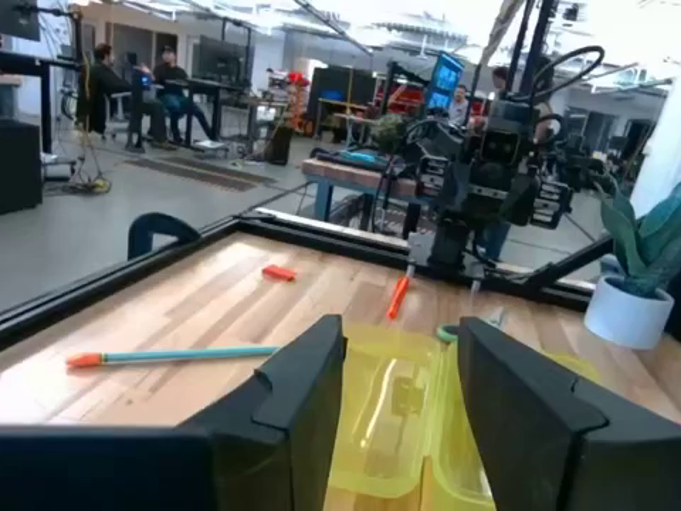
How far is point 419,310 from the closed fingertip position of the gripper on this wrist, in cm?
52.0

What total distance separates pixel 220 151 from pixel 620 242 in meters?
5.407

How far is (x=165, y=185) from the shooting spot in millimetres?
4530

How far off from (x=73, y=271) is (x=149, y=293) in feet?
7.728

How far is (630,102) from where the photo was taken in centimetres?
376.5

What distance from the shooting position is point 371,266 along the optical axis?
2.496ft

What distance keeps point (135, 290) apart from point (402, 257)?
41.5cm

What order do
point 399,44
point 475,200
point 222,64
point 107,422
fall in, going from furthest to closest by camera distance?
1. point 222,64
2. point 399,44
3. point 475,200
4. point 107,422

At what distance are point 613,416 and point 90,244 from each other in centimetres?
328.0

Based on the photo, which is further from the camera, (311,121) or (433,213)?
(311,121)

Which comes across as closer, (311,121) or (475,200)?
(475,200)

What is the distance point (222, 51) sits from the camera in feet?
16.033

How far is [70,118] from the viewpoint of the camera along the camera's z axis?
4.689 metres

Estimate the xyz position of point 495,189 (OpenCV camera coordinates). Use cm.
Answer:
(19.9, -8.4, 57.8)

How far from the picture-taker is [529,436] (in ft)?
0.229

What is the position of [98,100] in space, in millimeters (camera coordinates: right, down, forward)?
(-2422, -1560, 4735)

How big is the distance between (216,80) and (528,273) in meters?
4.917

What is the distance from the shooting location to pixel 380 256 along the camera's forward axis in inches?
30.53

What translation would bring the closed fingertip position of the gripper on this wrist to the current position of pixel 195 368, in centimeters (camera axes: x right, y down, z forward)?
(-14.5, 8.1, 30.7)

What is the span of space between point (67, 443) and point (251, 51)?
17.441 feet

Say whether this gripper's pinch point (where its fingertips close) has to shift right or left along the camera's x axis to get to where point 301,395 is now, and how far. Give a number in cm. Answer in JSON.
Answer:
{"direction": "left", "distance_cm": 2.2}

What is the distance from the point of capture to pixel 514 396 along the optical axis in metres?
0.074

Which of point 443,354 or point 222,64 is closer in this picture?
point 443,354

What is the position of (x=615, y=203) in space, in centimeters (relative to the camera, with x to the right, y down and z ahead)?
(36.1, -6.8, 58.2)

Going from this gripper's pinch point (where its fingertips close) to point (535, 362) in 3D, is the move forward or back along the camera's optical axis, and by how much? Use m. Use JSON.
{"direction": "back", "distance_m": 0.030}

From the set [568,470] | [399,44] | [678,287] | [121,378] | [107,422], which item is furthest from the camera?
[399,44]

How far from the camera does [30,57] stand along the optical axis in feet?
12.237
